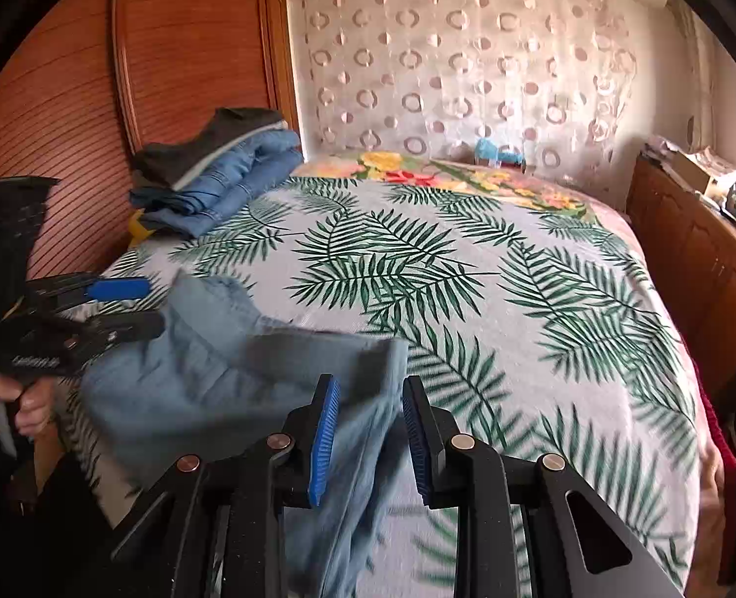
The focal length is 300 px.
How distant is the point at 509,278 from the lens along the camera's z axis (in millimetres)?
252

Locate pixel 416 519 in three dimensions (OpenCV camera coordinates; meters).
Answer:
(0.024, 0.106, 0.118)

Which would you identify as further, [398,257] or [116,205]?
[116,205]

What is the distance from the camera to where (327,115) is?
1.966 meters

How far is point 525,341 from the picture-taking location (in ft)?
0.648

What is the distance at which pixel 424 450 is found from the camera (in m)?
0.076

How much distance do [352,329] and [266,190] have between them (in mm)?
325

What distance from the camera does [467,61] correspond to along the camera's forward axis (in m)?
1.387

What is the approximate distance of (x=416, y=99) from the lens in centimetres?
167.7

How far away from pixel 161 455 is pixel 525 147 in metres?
2.128

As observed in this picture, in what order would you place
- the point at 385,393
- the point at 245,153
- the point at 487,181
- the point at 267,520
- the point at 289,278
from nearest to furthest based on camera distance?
the point at 267,520
the point at 385,393
the point at 289,278
the point at 245,153
the point at 487,181

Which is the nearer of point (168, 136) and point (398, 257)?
point (398, 257)

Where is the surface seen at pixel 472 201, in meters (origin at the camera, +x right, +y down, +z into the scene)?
(0.139, -0.132, 0.378)

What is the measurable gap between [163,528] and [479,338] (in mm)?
206

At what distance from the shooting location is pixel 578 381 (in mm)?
167

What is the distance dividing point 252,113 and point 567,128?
6.122 ft

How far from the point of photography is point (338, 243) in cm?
30.8

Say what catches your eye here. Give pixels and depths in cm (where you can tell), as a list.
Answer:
- wooden headboard [77,120]
- pants [200,376]: 16.6 cm
